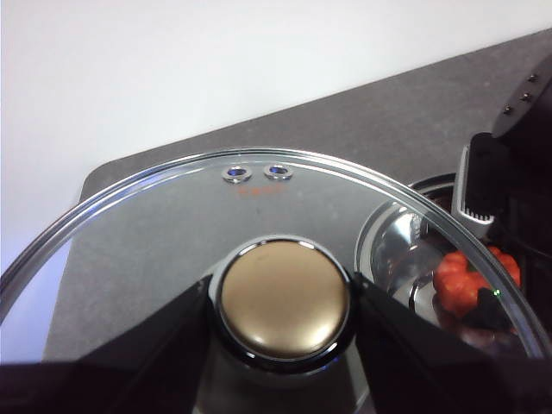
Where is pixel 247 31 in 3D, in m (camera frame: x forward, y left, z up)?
(0.746, 0.067, 0.335)

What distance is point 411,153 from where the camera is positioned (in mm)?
692

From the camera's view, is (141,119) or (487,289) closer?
(487,289)

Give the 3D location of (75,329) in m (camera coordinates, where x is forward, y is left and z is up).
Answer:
(0.545, 0.286, -0.168)

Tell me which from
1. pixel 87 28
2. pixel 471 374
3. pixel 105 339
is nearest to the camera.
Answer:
pixel 471 374

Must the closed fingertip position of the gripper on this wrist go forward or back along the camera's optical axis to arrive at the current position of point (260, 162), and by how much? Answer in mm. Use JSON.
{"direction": "forward", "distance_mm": 77}

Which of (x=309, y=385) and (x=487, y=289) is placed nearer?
(x=309, y=385)

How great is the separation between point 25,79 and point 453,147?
2.542 feet

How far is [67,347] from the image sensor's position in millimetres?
529

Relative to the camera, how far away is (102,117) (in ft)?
2.64

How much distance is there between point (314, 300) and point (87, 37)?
0.76 metres

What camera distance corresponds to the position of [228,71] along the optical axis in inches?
31.22

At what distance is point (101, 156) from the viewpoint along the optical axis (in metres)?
0.86

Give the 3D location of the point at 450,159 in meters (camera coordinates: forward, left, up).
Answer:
(0.661, -0.282, 0.080)

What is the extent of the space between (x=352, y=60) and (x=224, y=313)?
31.91 inches

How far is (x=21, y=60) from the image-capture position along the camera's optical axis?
2.261 ft

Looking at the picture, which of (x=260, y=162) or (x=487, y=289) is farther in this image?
(x=260, y=162)

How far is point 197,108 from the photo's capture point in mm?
832

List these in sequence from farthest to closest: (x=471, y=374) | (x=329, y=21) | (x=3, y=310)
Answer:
(x=329, y=21)
(x=3, y=310)
(x=471, y=374)

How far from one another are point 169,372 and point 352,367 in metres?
0.07

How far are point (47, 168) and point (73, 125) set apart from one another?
13.0 cm

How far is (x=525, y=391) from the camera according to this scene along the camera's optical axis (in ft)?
0.17

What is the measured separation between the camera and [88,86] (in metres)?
0.75

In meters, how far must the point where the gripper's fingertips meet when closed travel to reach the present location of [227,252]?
0.08

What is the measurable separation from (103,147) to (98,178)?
68 mm

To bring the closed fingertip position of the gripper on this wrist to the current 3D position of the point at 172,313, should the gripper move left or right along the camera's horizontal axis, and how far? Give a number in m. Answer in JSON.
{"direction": "left", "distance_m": 0.028}

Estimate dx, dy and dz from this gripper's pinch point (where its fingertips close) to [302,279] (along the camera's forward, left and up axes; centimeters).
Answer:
(-2.4, -0.6, 0.7)
